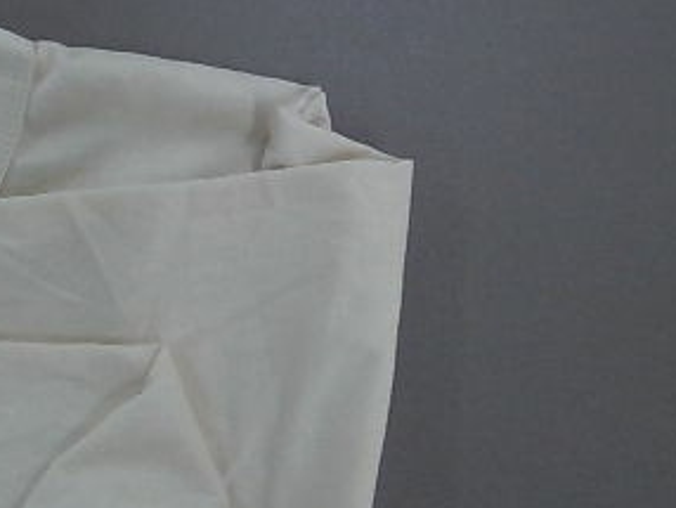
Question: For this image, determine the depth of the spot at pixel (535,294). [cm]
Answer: 35

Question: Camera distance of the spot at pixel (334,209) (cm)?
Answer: 33

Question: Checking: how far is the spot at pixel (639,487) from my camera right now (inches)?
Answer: 13

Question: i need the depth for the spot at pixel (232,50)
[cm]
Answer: 35

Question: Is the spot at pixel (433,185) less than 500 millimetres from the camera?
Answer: yes

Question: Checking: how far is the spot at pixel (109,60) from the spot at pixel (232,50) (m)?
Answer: 0.04

